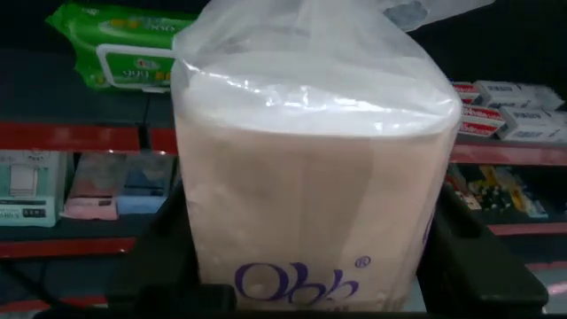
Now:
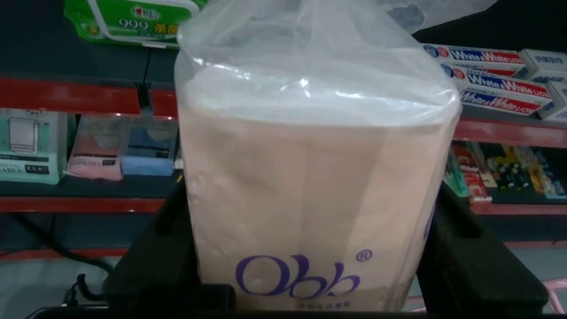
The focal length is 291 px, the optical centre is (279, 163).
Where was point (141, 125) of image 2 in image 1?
[137, 166]
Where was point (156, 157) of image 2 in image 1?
[151, 195]
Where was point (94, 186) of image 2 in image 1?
[90, 227]
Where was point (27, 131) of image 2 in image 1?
[27, 176]
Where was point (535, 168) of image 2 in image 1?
[515, 189]
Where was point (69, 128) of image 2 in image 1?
[67, 172]
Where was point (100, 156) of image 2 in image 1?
[97, 197]
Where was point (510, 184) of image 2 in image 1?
[493, 206]
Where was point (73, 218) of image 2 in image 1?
[65, 265]
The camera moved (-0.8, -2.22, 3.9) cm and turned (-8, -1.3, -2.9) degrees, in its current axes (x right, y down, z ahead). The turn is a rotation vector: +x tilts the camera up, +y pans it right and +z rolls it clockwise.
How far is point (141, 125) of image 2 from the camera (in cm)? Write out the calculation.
Same point in image 1: (137, 166)
Lens distortion: small
Corrected for the turn = (137, 166) rotated by (8, 1.3, 2.9) degrees = (145, 118)
Shift in y = 118 - 125 = -7 px, too small to triangulate
Estimated depth ~ 73.7 cm
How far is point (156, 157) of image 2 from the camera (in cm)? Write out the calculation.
Same point in image 1: (151, 195)
Lens distortion: small
Corrected for the turn = (151, 195) rotated by (8, 1.3, 2.9) degrees = (159, 148)
Shift in y = 148 - 157 = -9 px, too small to triangulate
Estimated depth ~ 72.0 cm
